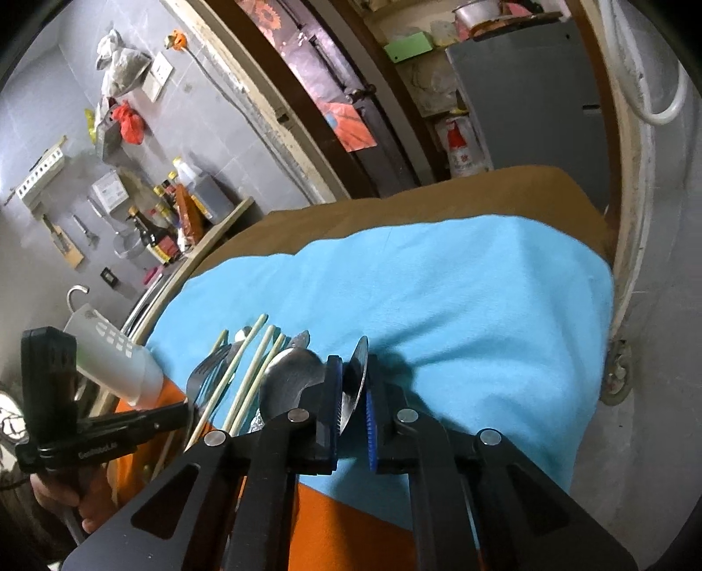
Need depth of the point at <277, 224> from the camera. A rough figure will do.
Answer: 0.30 meters
whats closer to the camera the point at <344, 210> or the point at <449, 402>
Answer: the point at <449, 402>
Identify the one closer to the camera: the point at <311, 427> or the point at <317, 132>.
Answer: the point at <311, 427>
From this vantage point, how far off is the point at <210, 241>? A rough figure will do.
Answer: 0.63 meters
How far away from the viewer does the point at <322, 461> sit? A rough figure will do.
Answer: 0.06 meters
From the point at <210, 241>, how far is the point at <277, 224>? A rough figure will do.
Answer: 0.44 meters
